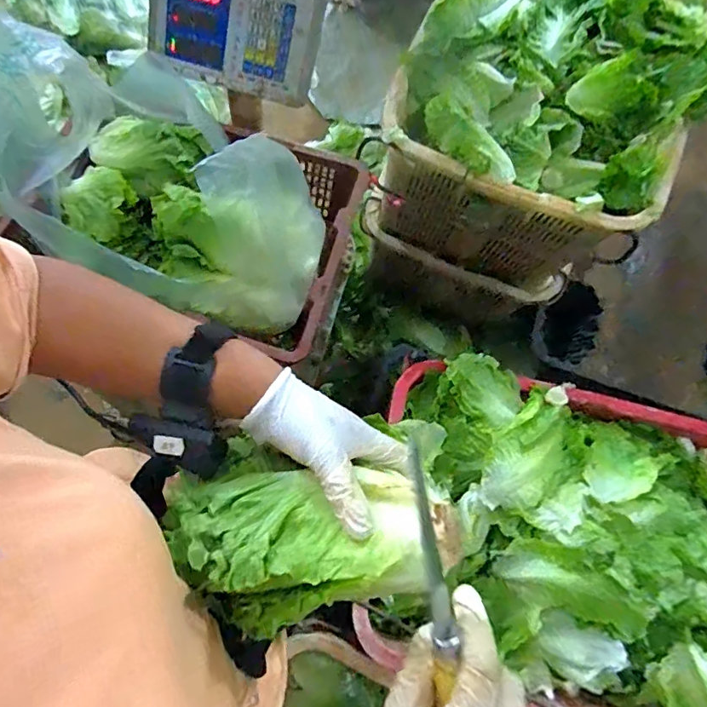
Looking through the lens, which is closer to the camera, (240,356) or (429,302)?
(240,356)

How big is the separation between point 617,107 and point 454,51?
0.28 metres

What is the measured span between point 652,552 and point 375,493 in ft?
1.94

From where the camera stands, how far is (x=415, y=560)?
0.30 metres

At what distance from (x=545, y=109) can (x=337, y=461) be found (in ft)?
2.51

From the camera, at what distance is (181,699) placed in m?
0.23

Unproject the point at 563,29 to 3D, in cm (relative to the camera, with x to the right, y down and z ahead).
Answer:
(34.9, -54.5, 83.1)

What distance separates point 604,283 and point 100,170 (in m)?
1.20

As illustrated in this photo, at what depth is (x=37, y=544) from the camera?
202 millimetres

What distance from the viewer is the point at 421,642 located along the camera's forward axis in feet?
0.98

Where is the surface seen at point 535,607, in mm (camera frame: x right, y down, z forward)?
(253, 357, 743)

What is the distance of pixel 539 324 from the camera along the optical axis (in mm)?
1270

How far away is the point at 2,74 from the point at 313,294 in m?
0.93

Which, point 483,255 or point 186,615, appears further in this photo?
point 483,255

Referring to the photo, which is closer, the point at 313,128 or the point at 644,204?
the point at 644,204

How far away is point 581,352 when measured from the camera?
1.32 metres

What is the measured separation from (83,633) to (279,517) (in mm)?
127

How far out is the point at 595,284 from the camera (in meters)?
1.32

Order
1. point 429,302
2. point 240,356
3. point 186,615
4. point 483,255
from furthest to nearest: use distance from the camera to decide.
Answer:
1. point 429,302
2. point 483,255
3. point 240,356
4. point 186,615

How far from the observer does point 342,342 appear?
137.2 cm

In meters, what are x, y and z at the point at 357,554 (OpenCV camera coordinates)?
(0.001, 0.116, 0.294)

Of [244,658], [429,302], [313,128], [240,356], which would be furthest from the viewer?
[313,128]

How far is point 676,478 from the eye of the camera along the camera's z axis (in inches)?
35.51
